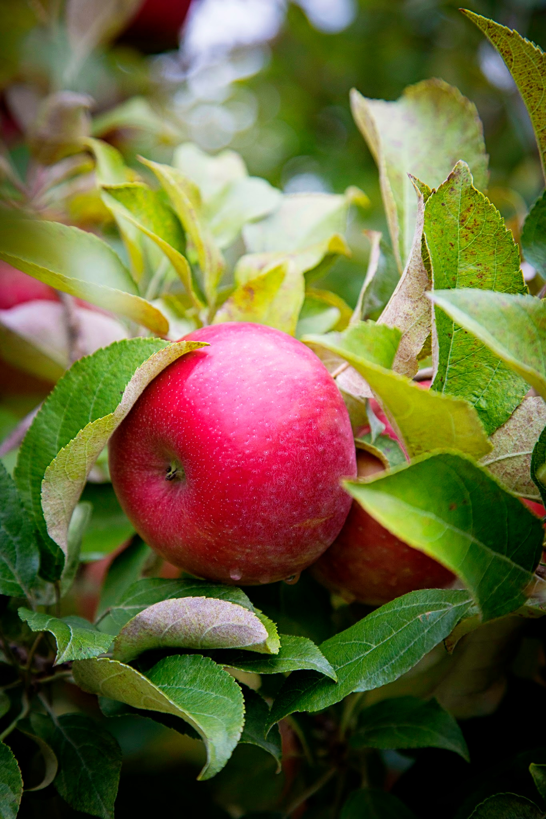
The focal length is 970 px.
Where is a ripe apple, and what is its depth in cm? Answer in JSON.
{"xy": [237, 458], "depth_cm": 27.4}
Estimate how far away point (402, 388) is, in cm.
24.9
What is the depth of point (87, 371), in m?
0.303
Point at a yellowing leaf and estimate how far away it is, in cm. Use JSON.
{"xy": [410, 303], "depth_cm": 28.2}
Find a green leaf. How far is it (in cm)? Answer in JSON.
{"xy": [481, 268], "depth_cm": 27.4}
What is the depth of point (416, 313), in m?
0.282
